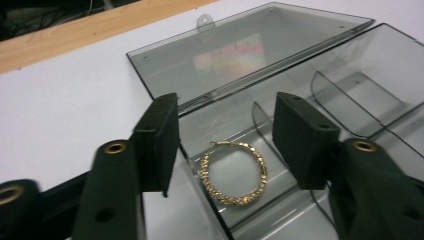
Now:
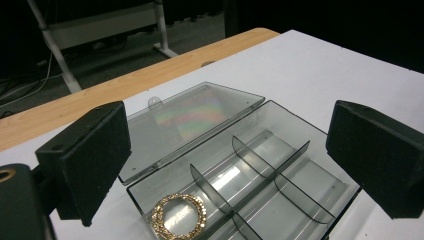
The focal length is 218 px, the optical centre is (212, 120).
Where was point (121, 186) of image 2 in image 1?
hidden
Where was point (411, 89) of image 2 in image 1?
out of view
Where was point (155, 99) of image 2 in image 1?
[206, 18]
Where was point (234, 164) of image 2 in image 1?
hidden
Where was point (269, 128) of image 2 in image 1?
[363, 70]
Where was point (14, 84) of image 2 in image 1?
[62, 14]
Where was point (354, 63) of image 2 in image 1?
out of view
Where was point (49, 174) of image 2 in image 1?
on the gripper
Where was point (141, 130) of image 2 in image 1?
[186, 56]
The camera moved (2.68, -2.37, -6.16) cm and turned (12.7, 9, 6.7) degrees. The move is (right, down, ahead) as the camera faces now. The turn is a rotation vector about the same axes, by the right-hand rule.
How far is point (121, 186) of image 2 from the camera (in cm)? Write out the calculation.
In image 1: hidden, so can't triangulate
Estimated depth ≈ 22.5 cm
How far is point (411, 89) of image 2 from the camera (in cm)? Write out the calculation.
In image 1: out of view, so can't triangulate
Estimated depth ≈ 35.4 cm
